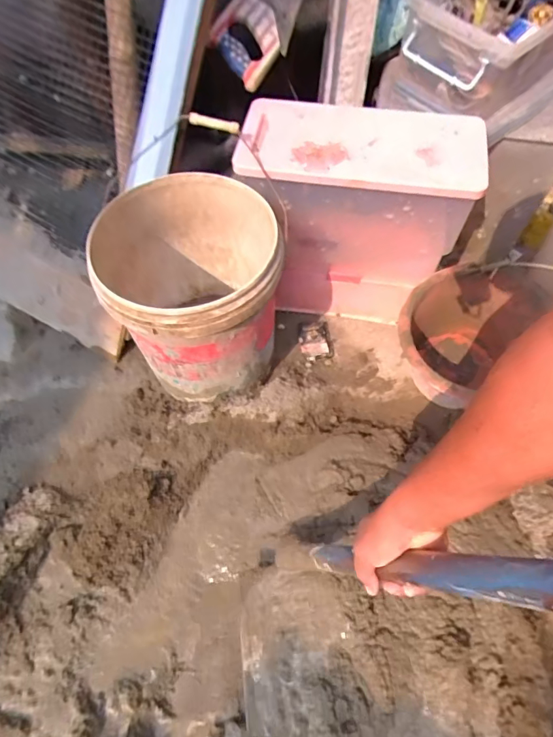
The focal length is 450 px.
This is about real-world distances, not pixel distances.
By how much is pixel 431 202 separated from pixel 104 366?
0.752 m

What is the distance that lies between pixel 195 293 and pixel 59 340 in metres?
0.338

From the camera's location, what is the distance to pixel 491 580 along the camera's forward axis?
348 mm

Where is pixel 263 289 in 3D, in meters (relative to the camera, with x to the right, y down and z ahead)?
(-0.020, -0.121, 0.681)

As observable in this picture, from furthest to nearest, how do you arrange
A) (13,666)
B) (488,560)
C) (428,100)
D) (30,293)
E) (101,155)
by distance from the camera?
(101,155) → (30,293) → (428,100) → (13,666) → (488,560)

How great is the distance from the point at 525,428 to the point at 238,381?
0.611 metres

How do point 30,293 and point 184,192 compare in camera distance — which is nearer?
point 184,192

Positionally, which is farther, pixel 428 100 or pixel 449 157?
pixel 428 100

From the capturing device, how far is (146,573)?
0.787m

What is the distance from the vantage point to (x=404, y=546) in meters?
0.460

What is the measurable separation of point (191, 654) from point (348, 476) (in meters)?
0.393

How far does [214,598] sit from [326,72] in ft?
3.325

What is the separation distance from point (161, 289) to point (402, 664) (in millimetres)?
813

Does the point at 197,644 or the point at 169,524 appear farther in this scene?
the point at 169,524

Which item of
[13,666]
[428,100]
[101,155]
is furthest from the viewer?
[101,155]

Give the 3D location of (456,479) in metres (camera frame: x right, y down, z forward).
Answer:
(0.159, 0.098, 0.394)

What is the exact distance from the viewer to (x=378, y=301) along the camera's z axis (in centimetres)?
99.1

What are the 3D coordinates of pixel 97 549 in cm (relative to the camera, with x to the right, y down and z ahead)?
(-30.8, 31.0, 76.7)

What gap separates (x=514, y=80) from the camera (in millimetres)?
778

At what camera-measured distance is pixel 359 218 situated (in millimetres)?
804

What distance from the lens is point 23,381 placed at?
1017 millimetres

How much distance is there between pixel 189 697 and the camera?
707 mm

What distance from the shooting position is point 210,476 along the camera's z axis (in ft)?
2.861
